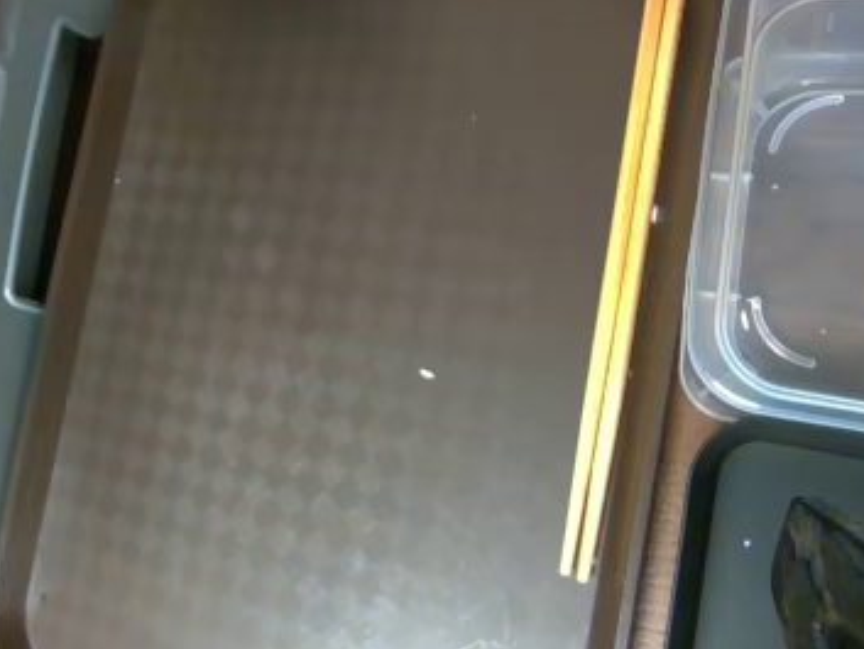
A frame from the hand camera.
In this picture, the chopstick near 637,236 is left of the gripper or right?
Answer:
right
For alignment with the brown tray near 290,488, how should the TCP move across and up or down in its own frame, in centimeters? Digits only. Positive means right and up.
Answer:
(-3.8, -16.1)
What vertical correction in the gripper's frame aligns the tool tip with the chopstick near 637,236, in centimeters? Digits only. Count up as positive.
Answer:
-4.3
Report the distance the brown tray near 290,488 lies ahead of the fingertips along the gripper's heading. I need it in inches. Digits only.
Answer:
8.2
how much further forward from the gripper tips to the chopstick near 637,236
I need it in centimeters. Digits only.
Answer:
21.5
